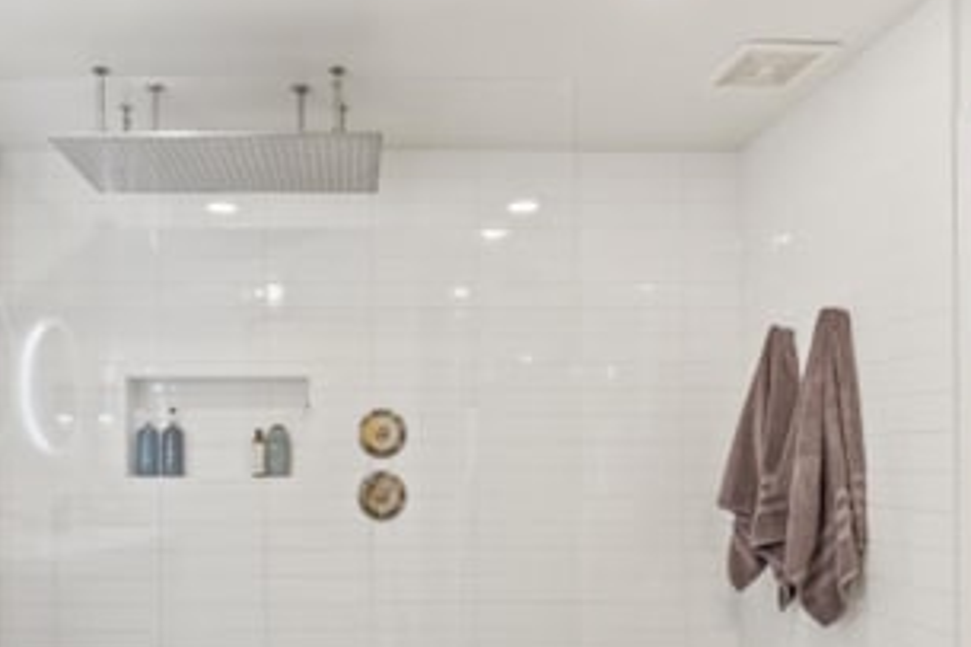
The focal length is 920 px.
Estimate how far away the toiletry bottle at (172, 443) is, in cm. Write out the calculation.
Endpoints: (174, 407), (174, 478)
True span ≈ 20.6 cm
Apparent span = 478 − 407 = 71 px
Depth = focal length × true span / apparent span = 920 × 20.6 / 71 = 266.9 cm
